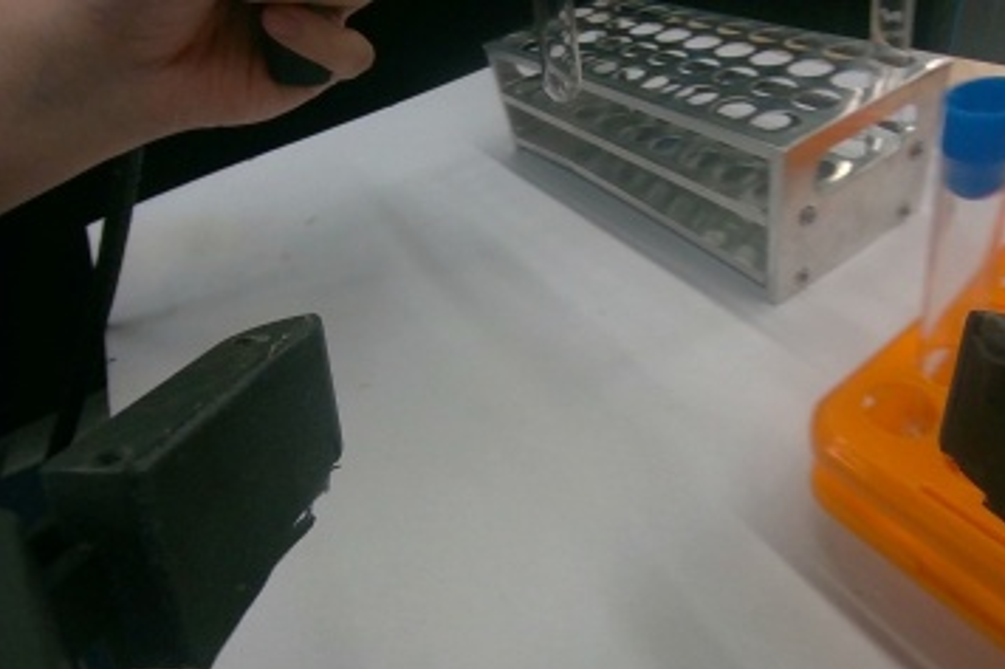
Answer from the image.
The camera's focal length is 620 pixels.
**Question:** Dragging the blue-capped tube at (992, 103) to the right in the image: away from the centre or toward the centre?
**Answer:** away from the centre

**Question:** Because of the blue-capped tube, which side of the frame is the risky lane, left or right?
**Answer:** right

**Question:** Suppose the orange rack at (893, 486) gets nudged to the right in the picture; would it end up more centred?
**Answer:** no

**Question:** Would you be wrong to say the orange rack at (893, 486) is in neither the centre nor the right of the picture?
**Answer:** yes

